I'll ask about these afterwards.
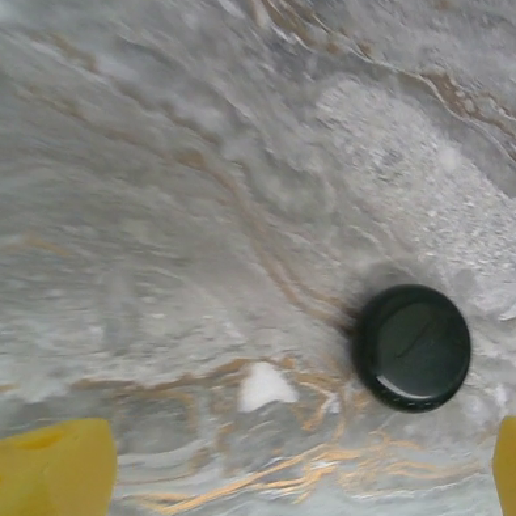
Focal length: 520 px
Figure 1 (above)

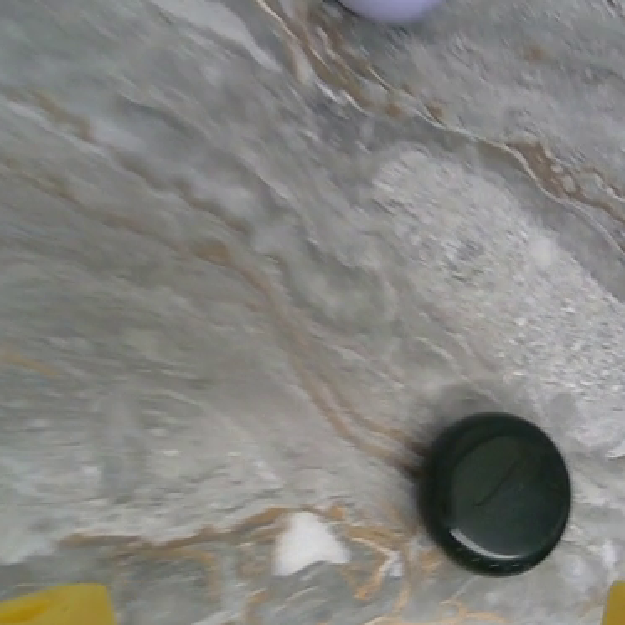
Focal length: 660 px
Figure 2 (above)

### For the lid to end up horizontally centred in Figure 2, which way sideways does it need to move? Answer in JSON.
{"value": "left"}

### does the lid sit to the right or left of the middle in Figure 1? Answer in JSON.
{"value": "right"}

